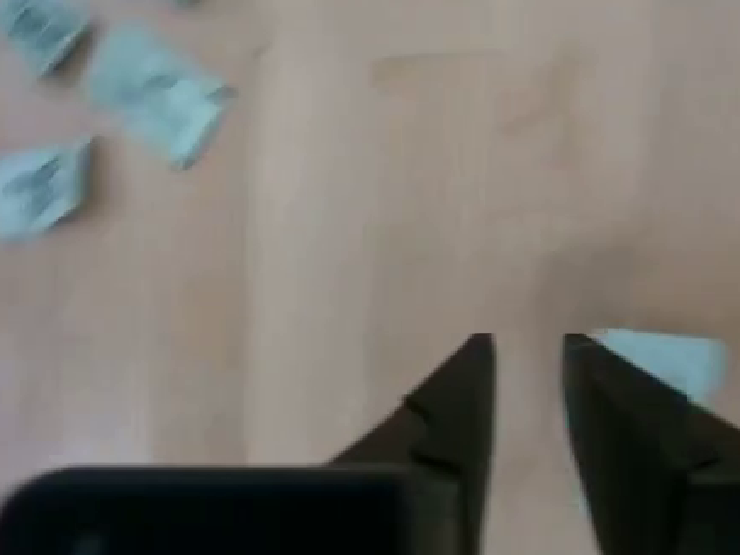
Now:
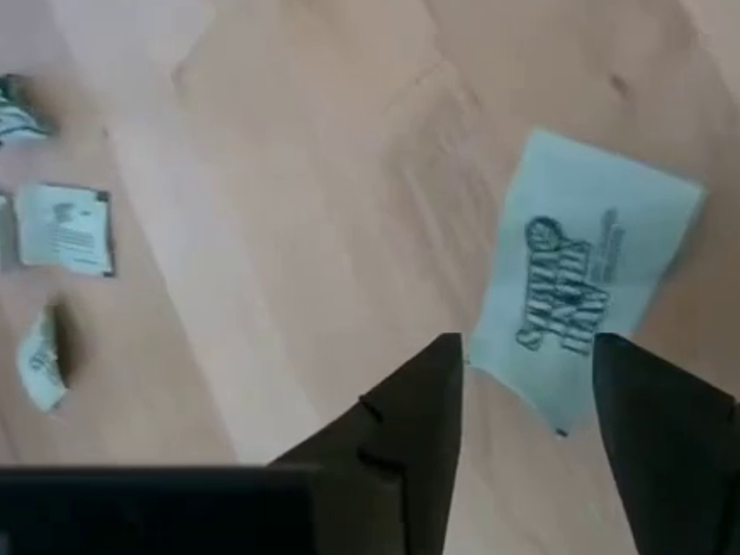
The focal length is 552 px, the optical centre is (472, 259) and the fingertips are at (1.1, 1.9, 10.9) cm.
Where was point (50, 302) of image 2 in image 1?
[93, 141]
